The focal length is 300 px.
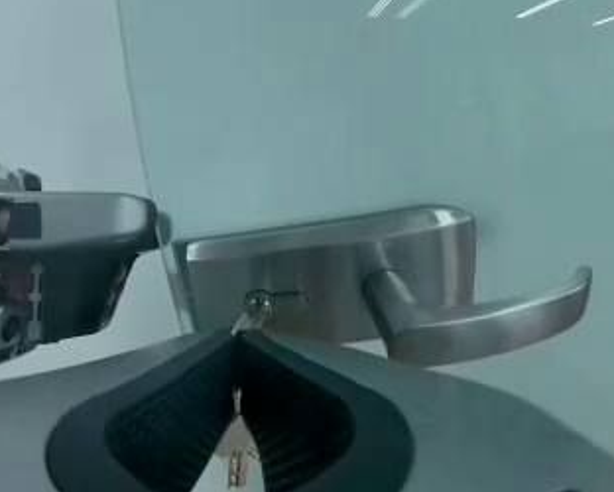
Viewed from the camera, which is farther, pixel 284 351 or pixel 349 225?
pixel 349 225

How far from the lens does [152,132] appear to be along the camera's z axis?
14.7 centimetres

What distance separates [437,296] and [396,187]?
0.067m

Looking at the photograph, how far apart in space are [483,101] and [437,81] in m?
0.032

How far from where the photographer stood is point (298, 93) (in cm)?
14.7

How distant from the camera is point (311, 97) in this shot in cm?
14.9

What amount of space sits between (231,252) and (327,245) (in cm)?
5.0

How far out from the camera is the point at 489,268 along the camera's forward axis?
18.9cm

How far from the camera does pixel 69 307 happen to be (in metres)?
0.148

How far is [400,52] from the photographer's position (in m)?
0.143

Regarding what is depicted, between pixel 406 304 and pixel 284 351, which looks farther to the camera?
pixel 406 304

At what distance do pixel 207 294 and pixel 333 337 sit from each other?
0.235 feet

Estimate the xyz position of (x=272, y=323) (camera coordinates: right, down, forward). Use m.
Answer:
(-0.018, 0.042, 0.162)

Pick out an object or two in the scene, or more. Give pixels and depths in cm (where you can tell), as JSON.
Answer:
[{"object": "steel lock plate", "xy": [317, 276], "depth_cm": 15.9}, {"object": "key", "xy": [250, 309], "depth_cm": 15.8}, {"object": "small tag", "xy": [235, 467]}, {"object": "lever handle", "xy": [487, 317], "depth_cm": 12.1}]

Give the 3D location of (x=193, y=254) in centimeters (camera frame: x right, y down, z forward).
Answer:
(-5.9, 0.6, 15.0)

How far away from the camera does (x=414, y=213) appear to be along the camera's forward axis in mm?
164

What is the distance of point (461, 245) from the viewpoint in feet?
0.539
